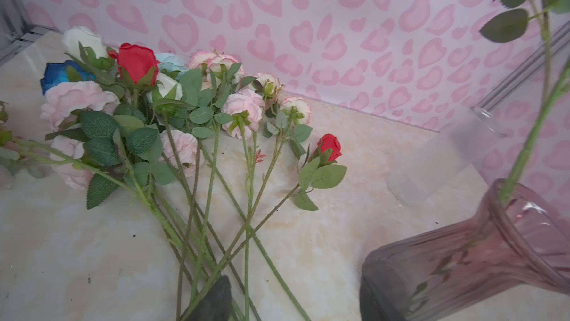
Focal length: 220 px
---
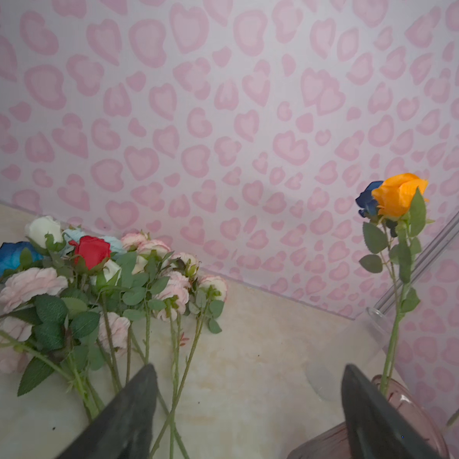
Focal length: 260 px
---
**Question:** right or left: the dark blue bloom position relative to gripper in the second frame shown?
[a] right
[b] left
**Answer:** [a] right

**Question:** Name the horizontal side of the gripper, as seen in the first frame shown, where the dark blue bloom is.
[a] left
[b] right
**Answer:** [a] left

